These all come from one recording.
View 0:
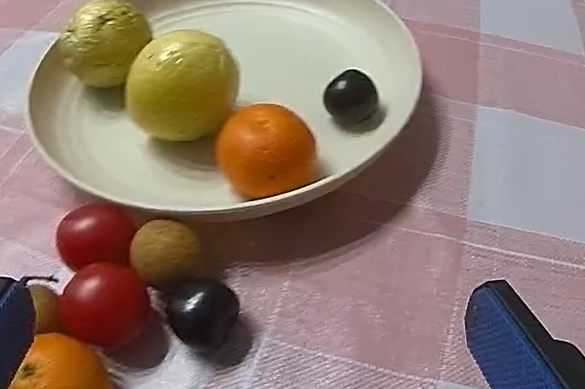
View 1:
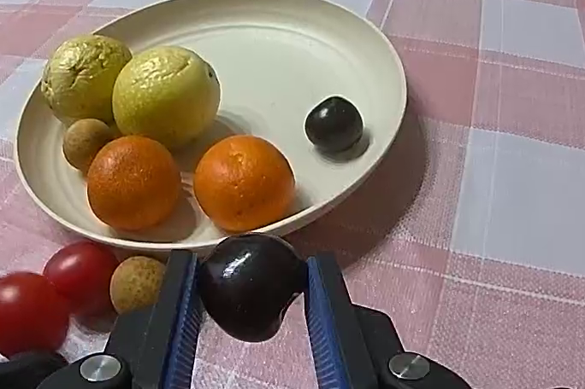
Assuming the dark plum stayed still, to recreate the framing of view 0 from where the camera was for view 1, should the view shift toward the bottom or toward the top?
Toward the bottom

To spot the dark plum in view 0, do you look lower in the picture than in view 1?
No

